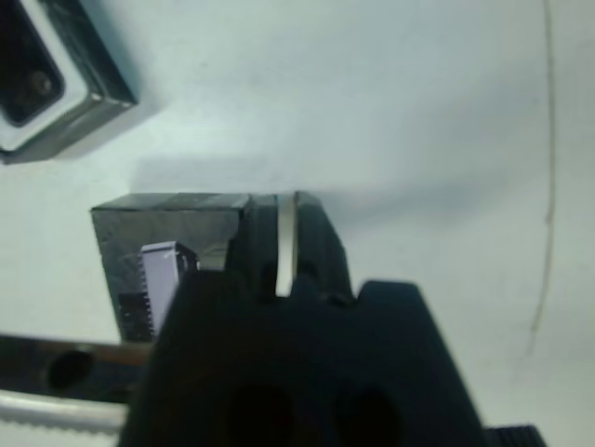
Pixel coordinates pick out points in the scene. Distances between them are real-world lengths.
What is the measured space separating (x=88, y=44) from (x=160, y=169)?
48mm

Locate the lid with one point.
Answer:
(172, 246)

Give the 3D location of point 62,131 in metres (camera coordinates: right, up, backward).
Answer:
(-0.078, 0.033, -0.096)

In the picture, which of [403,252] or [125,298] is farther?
[403,252]

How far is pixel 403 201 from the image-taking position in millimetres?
117

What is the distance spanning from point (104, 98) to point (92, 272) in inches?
3.39

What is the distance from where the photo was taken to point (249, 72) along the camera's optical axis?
10.4 centimetres

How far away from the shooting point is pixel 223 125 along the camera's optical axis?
0.110 metres

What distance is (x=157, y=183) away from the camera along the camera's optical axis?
119mm

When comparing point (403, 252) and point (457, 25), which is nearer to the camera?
point (457, 25)

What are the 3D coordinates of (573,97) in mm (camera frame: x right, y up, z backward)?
(113, 50, -102)

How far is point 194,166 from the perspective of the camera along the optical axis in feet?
0.381

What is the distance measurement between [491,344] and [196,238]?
15.3 centimetres

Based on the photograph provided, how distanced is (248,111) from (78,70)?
56mm

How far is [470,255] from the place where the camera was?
12.3 centimetres

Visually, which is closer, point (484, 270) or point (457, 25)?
point (457, 25)

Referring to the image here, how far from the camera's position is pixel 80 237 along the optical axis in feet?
0.424

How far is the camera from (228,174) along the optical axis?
0.116 m
